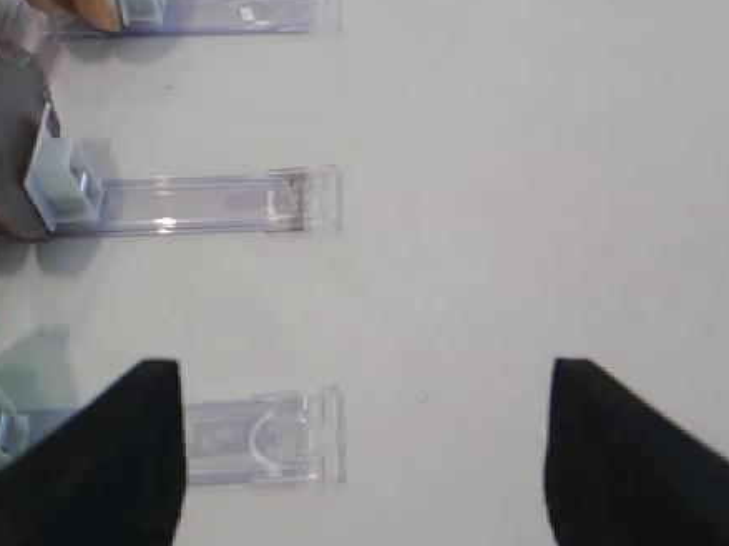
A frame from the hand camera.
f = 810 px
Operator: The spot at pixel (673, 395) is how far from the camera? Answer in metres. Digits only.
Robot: 0.344
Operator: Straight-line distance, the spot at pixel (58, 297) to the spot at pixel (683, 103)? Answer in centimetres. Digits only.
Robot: 33.7
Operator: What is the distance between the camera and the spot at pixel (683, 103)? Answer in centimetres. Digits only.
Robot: 44.0
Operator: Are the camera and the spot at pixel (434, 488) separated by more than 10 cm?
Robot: yep
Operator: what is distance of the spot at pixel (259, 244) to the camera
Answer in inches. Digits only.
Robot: 15.5
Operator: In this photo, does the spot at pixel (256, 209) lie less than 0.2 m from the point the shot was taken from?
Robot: nope
